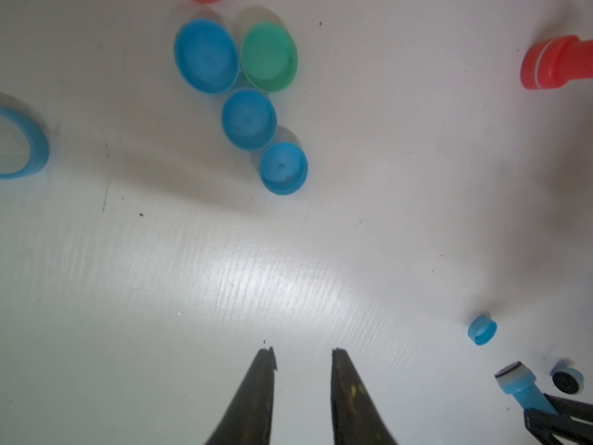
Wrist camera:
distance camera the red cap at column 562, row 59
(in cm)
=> 14.4 cm.
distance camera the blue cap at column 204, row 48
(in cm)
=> 10.7 cm.
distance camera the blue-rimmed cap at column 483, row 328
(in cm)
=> 22.6 cm.
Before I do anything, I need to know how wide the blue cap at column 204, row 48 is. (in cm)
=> 2.6 cm.
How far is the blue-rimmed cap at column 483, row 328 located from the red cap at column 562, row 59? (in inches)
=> 7.8 in.
